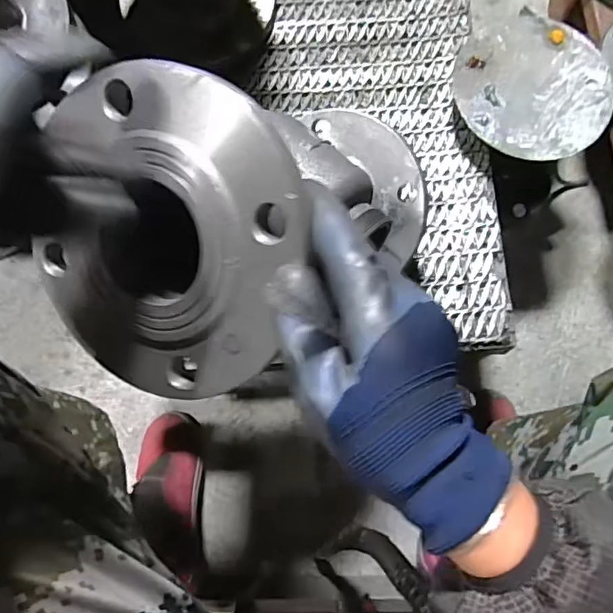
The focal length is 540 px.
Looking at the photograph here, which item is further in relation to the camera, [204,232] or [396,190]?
[396,190]

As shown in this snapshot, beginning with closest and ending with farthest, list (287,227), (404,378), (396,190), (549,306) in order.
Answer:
(404,378) < (287,227) < (396,190) < (549,306)

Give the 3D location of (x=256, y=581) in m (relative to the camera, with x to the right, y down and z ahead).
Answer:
(-0.062, 0.347, 0.681)

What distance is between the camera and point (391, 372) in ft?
0.749

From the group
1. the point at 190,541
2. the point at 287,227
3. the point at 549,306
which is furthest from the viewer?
the point at 549,306

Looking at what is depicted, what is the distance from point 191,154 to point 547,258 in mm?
647

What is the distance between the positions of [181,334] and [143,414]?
19.31 inches

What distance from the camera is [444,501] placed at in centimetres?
24.4

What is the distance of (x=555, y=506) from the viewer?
26.3cm

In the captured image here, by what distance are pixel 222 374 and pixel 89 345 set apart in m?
0.092

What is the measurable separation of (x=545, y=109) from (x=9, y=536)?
578mm

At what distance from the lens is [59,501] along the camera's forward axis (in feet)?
1.004

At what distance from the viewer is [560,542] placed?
240 millimetres

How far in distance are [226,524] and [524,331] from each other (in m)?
0.479

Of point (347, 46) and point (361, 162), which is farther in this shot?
point (347, 46)

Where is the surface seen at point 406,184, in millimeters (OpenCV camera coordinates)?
(90, -109, 481)

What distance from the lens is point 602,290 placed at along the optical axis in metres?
0.748

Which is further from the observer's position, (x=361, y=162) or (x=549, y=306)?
(x=549, y=306)

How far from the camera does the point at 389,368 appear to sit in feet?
0.749

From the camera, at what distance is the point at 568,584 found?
0.725ft

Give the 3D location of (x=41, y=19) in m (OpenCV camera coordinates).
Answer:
(-0.251, -0.272, 0.532)

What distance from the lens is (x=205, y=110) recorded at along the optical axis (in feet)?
0.851

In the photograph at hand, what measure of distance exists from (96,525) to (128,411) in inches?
16.99
